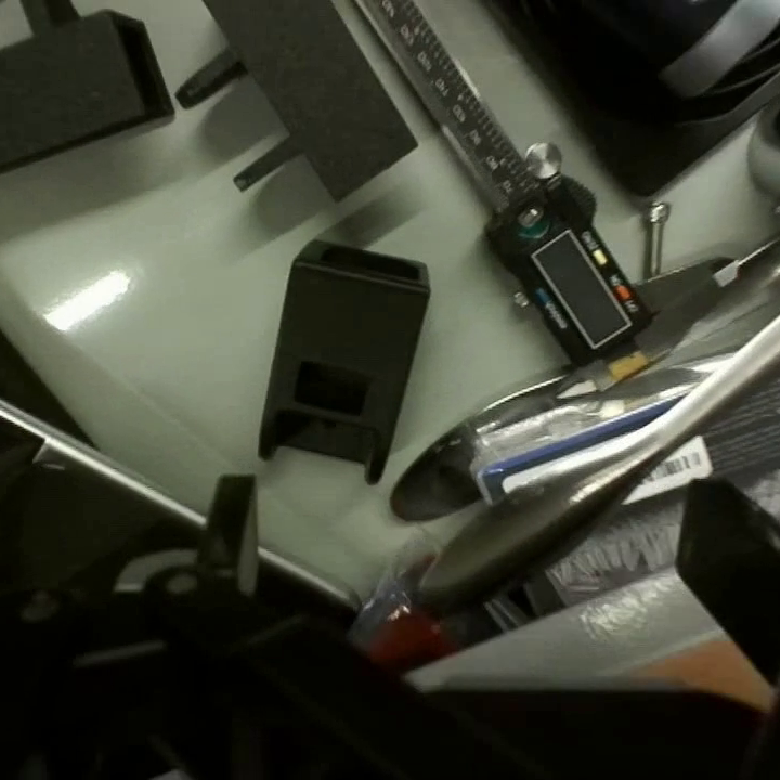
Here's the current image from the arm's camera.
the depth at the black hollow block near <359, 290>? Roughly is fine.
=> Roughly 25cm from the viewpoint.
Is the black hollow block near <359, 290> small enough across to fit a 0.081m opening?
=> Yes.
